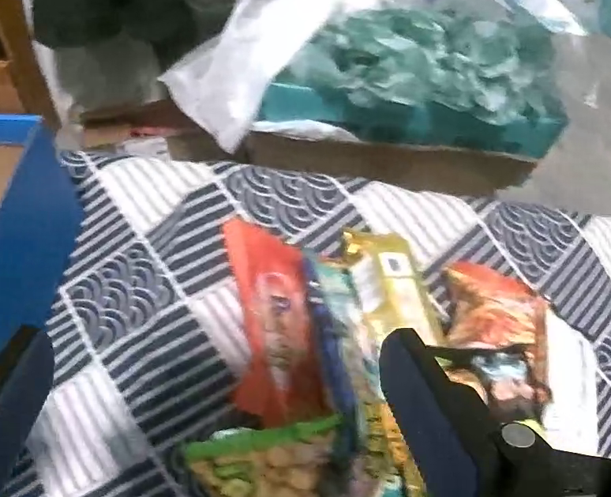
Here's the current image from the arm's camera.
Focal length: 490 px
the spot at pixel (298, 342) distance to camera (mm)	271
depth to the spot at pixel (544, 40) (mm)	403
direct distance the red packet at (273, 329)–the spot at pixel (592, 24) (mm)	382
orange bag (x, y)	(498, 313)
